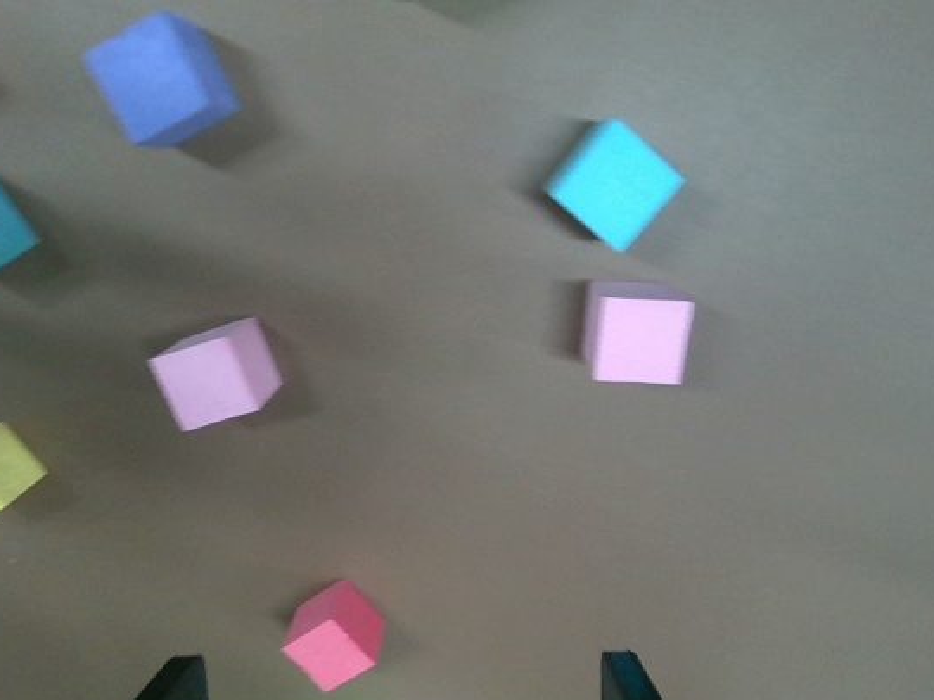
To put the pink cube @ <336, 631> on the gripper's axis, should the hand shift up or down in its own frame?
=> down
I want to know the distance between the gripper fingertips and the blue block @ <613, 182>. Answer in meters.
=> 0.350
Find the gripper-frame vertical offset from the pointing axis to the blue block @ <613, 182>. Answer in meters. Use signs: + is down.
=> -0.177
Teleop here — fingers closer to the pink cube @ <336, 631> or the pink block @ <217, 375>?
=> pink block
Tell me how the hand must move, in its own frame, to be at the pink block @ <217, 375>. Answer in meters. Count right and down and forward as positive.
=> (-0.156, -0.052, 0.333)
